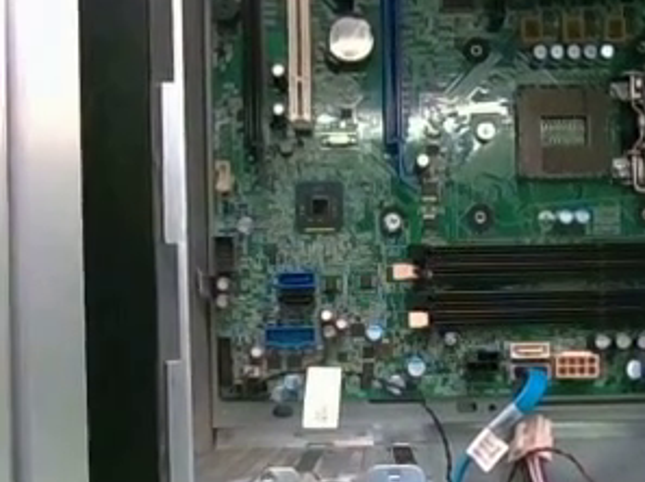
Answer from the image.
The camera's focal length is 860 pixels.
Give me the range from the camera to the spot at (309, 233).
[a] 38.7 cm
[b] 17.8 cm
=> [a]
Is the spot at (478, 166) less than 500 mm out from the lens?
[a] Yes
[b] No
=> [a]
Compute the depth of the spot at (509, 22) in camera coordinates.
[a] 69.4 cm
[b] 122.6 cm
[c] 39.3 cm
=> [c]
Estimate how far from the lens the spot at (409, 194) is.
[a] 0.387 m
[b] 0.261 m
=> [a]
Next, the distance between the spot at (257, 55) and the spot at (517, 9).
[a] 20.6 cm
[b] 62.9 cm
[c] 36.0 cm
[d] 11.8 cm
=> [d]
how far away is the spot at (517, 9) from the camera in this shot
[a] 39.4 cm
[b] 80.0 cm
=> [a]
